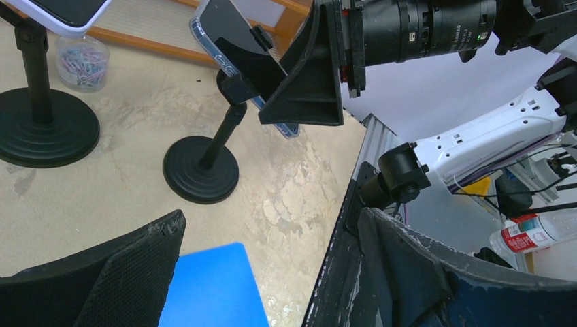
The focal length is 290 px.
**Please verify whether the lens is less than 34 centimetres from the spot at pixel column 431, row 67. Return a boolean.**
false

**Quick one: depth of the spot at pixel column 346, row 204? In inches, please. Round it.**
22 inches

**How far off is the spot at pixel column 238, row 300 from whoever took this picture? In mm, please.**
368 millimetres

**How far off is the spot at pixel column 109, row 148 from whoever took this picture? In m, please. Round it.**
0.39 metres

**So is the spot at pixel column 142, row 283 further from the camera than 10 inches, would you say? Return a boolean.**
false

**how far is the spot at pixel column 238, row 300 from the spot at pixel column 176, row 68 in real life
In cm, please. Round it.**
41 centimetres

